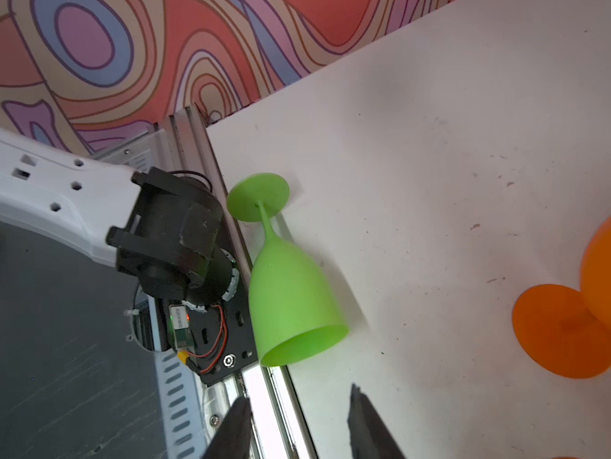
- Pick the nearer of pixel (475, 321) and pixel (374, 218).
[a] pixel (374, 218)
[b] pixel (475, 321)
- b
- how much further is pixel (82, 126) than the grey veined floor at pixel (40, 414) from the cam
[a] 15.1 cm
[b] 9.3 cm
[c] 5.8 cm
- a
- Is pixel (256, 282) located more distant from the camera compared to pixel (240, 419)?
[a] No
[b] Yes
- b
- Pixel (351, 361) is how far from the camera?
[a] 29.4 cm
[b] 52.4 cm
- a
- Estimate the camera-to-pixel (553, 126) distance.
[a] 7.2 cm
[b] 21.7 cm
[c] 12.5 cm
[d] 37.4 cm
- d
